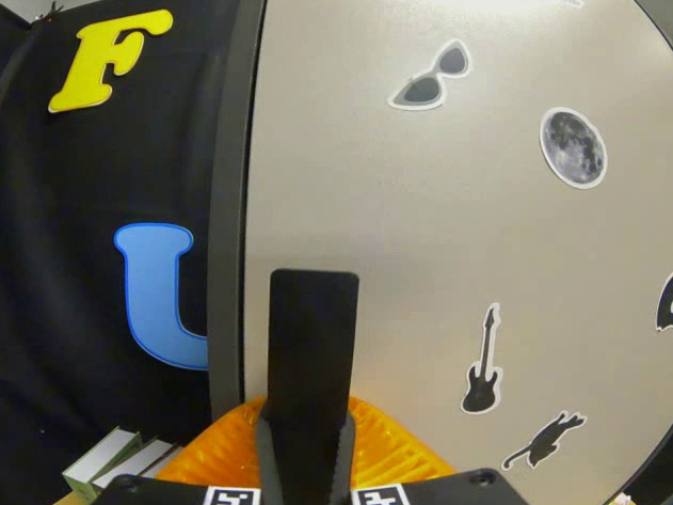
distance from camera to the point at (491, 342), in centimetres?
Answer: 14.5 centimetres
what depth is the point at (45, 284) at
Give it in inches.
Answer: 15.0 inches
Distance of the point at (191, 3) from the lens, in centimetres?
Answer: 38.0 centimetres
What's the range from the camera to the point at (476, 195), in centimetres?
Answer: 14.5 centimetres
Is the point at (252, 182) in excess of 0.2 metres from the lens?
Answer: no
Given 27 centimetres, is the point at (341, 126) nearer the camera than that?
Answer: yes
